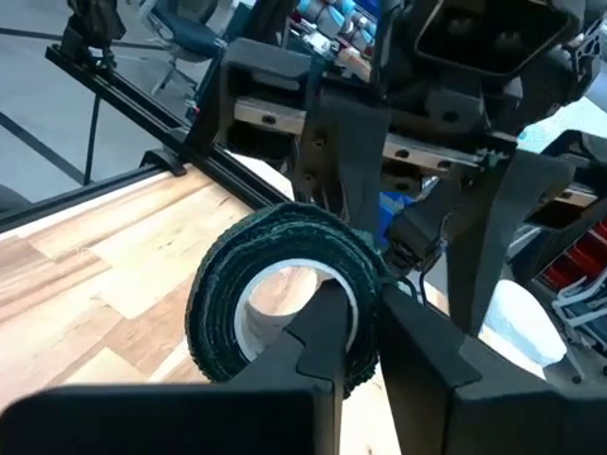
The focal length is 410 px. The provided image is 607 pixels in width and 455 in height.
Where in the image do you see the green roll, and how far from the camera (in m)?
(286, 290), 0.538 m

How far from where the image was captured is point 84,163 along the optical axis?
74.29 inches

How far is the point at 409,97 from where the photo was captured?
0.546ft

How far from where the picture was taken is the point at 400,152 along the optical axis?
0.185m

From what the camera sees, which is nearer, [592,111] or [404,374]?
[404,374]

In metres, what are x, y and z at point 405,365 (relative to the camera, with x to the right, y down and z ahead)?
(0.020, 0.027, 0.077)

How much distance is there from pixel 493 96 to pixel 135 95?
66.2cm

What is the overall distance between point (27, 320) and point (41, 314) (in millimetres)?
11

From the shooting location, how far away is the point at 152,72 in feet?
9.670

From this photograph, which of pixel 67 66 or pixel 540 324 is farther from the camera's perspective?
pixel 540 324

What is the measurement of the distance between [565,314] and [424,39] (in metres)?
3.551

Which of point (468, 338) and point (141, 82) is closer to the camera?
point (468, 338)

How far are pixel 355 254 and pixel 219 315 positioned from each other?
0.037 metres

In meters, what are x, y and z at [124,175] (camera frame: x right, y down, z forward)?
(-0.232, -0.068, 0.544)

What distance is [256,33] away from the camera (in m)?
0.558

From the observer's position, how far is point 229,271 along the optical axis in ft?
0.333

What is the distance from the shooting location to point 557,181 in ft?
0.520

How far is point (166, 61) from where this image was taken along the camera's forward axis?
309.0 centimetres
